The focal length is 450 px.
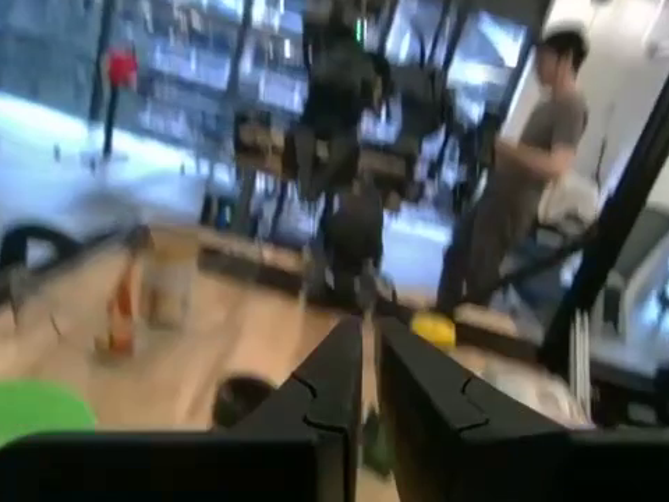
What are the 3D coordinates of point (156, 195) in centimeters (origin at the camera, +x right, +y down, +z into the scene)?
(-157.6, -48.9, 399.4)

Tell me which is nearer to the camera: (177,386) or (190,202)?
(177,386)

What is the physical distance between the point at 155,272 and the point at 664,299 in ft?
12.215

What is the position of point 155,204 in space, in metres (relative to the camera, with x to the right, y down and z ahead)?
(-1.506, -0.393, 3.785)

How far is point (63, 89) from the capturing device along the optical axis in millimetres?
4311

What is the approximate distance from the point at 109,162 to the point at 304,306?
168.72 inches

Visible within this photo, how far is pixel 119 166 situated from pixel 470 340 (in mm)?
4321

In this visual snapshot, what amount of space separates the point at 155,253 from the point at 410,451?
18.25 inches

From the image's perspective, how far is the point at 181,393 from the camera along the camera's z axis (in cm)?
44.4

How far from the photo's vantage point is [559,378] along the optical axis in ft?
2.345

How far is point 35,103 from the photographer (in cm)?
435.4

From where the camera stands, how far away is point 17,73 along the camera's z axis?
4.266 meters

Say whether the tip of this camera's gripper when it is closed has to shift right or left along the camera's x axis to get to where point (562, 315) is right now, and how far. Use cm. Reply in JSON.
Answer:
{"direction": "right", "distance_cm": 35.0}

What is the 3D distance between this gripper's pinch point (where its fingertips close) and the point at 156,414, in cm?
36.8

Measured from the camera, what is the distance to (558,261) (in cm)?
66.4

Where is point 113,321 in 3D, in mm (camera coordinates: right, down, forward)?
(-218, 69, 442)

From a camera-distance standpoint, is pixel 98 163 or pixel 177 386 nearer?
pixel 177 386

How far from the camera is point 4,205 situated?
2934 mm

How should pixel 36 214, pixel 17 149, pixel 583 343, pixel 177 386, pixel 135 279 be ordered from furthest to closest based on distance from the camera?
pixel 17 149
pixel 36 214
pixel 583 343
pixel 135 279
pixel 177 386

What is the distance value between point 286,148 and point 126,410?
0.282m

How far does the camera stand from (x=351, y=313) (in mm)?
717

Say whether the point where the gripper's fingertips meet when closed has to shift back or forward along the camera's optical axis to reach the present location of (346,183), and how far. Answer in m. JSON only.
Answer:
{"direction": "forward", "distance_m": 0.347}

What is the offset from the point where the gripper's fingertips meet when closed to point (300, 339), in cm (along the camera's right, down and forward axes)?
(-5.5, 9.9, 49.8)

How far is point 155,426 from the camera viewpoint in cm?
39.5

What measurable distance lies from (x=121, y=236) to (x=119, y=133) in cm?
423.1

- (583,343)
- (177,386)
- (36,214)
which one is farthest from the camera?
(36,214)
